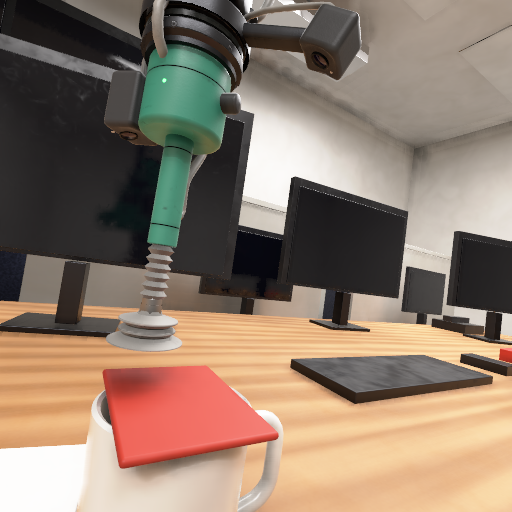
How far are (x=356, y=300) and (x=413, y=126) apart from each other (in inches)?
115.74

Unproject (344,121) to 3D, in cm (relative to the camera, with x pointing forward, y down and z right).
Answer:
(369.0, -162.7, 107.0)

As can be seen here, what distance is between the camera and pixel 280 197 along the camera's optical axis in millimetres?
3240

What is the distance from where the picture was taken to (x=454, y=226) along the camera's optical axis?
12.423 feet

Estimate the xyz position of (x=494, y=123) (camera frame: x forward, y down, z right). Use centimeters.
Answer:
(353.1, -153.3, 276.0)

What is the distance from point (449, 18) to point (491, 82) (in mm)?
971

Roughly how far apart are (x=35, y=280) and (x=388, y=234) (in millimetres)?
1396

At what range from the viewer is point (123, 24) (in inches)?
95.39

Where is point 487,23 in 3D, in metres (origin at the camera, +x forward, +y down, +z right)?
(2.288, -1.743, 1.736)

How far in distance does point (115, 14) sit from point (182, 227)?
2.646 metres

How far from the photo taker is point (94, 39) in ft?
7.251

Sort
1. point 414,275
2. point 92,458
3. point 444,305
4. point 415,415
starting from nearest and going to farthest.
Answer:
1. point 92,458
2. point 415,415
3. point 414,275
4. point 444,305

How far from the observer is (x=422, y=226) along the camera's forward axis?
13.577 feet

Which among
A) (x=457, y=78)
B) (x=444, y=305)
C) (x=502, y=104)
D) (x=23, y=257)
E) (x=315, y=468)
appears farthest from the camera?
(x=502, y=104)

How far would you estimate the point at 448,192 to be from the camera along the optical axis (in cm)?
391.0

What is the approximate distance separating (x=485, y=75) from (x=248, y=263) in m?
3.067

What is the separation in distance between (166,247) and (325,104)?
3.866 m

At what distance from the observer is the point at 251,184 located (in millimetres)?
3056

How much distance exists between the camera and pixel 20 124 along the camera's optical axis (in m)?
0.615

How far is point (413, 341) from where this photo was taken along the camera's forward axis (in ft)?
3.737

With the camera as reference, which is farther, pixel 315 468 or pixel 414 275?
pixel 414 275

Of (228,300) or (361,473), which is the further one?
(228,300)

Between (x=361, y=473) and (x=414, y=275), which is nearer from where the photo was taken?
(x=361, y=473)
